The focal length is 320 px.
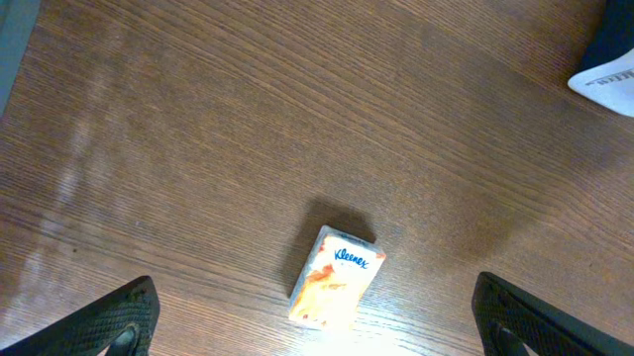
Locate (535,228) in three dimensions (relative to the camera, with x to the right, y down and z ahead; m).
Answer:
(0.200, 0.047, 0.294)

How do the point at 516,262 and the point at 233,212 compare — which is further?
the point at 516,262

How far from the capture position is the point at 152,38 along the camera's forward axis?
22.7 cm

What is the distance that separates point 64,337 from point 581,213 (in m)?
0.38

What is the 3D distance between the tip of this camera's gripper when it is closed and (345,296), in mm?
158

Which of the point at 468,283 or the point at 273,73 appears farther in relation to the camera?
the point at 468,283

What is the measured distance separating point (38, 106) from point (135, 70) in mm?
71

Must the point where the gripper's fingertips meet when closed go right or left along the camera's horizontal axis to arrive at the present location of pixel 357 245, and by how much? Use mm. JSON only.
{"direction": "right", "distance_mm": 30}

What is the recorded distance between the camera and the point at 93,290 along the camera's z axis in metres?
0.25

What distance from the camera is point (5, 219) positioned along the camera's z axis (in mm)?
230

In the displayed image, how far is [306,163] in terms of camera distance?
256 millimetres

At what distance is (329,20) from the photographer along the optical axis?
0.24 meters

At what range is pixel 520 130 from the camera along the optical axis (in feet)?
0.91

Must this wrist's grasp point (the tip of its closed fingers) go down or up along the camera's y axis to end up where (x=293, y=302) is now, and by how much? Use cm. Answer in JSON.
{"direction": "down", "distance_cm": 6.1}

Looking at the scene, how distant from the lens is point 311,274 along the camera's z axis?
0.789 ft

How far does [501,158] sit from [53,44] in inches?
14.00

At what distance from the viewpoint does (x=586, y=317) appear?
317mm

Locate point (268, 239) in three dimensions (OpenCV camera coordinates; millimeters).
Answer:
(-40, 50, 260)

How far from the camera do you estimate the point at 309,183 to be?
25.8 cm

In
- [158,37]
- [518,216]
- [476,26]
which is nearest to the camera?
[158,37]

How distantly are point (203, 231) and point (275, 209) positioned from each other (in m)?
0.06

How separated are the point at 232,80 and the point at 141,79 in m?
0.06

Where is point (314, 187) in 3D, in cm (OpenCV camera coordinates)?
(-0.3, 0.7, 25.9)

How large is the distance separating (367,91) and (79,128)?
0.21m

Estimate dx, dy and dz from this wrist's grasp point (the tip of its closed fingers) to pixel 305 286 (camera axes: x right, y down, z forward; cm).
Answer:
(-0.9, 4.7, 14.6)

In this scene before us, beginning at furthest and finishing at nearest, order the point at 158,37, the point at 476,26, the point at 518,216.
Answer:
the point at 518,216 → the point at 476,26 → the point at 158,37

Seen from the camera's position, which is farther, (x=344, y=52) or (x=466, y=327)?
(x=466, y=327)
